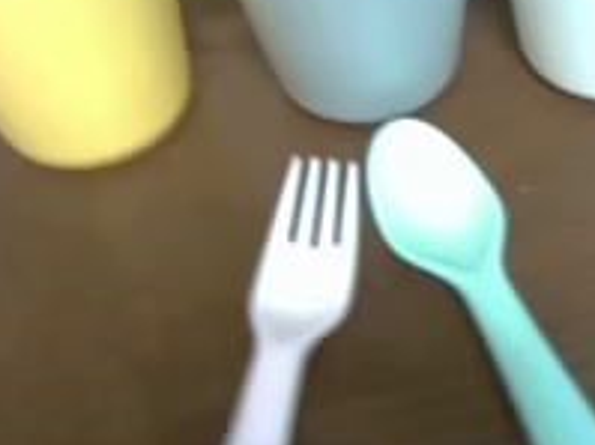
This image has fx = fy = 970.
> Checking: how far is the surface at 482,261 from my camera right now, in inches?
That's 10.0 in.
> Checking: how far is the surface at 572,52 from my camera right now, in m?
Around 0.272 m.
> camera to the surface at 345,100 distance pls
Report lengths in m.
I'd estimate 0.287 m.
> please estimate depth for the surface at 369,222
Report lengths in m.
Its depth is about 0.276 m.
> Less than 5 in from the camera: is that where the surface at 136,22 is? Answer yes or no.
No
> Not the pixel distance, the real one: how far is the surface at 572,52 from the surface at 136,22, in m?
~0.120 m
